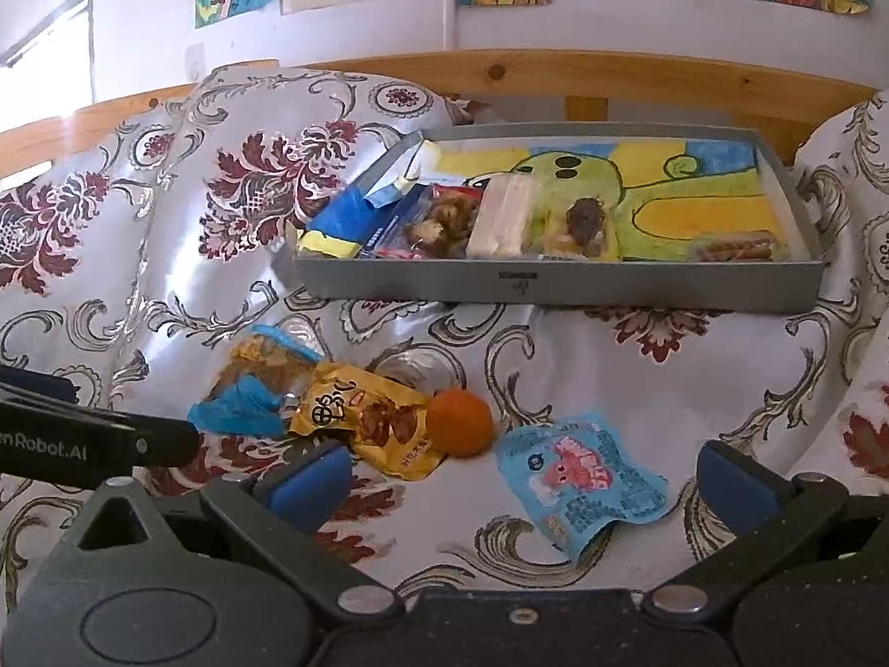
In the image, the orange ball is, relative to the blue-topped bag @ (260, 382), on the right.
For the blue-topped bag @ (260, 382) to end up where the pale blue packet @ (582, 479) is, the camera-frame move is 18.7 cm right, 3.4 cm down and 6.0 cm back.
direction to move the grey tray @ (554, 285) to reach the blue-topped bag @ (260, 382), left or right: left
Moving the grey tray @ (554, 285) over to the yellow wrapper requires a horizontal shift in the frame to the left.
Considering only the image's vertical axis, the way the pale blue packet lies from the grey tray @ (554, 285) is down.
